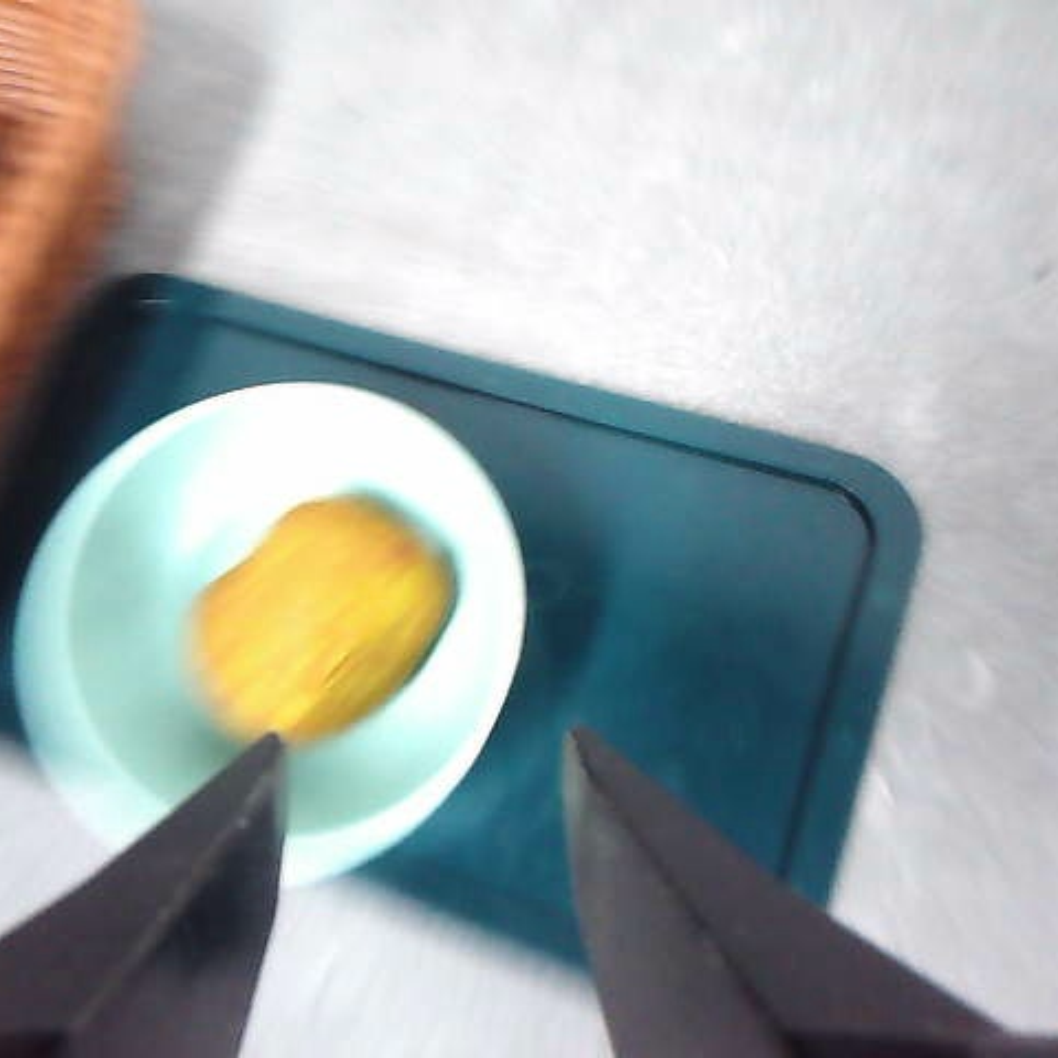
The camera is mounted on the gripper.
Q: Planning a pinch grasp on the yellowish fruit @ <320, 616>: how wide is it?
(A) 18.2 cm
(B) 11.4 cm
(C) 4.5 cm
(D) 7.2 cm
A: (D) 7.2 cm
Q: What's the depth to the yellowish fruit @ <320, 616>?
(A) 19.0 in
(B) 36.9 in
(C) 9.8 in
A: (C) 9.8 in
